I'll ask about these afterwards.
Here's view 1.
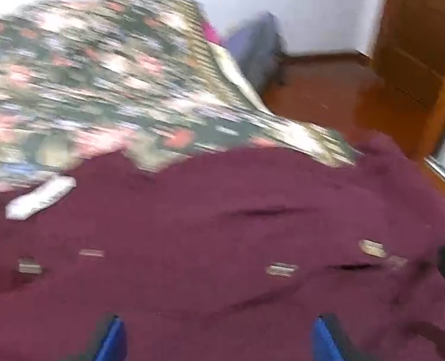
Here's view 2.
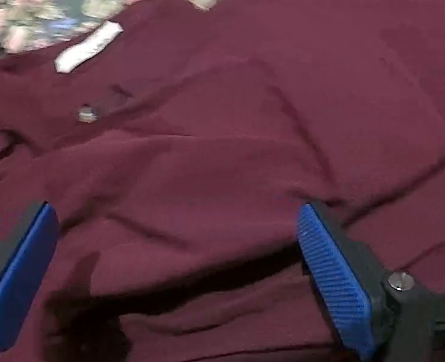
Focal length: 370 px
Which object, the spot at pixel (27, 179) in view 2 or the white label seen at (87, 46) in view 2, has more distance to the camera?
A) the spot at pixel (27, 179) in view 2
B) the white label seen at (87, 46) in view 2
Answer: B)
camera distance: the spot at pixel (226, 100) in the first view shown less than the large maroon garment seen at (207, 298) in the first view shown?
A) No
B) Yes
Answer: A)
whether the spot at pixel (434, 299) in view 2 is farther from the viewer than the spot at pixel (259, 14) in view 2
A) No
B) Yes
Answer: A)
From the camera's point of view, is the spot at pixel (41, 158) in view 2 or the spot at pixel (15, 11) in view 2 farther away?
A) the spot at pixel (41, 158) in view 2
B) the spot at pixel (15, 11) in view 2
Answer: B)
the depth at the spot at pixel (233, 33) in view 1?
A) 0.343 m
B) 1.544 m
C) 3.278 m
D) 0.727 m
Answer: B)
